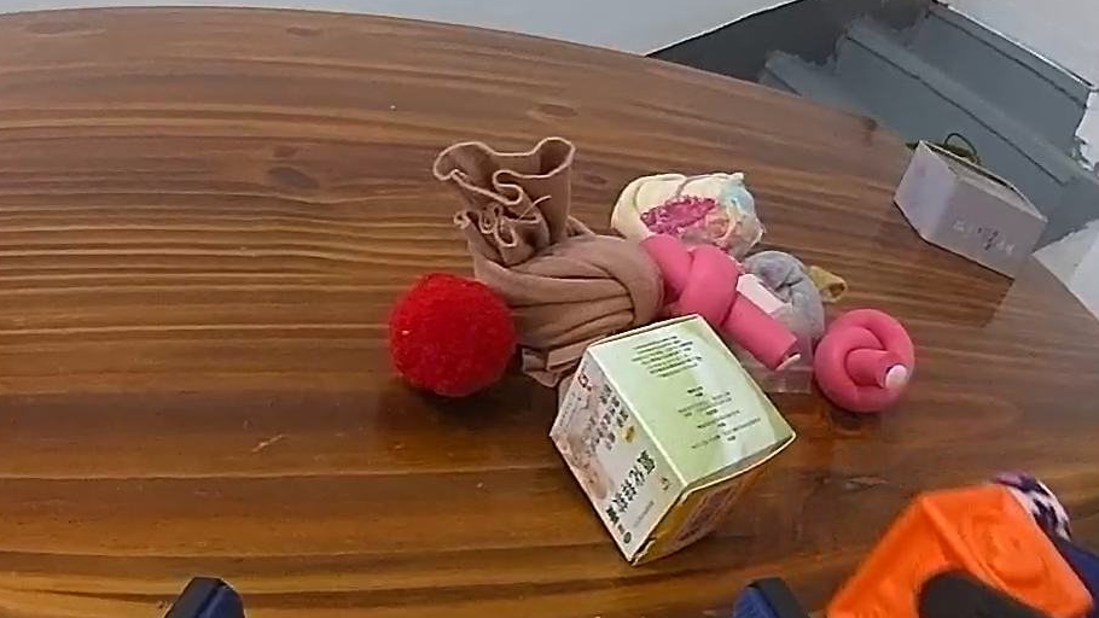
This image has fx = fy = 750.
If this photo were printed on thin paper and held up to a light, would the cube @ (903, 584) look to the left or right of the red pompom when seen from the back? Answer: left
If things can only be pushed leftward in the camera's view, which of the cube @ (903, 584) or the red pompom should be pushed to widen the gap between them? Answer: the red pompom
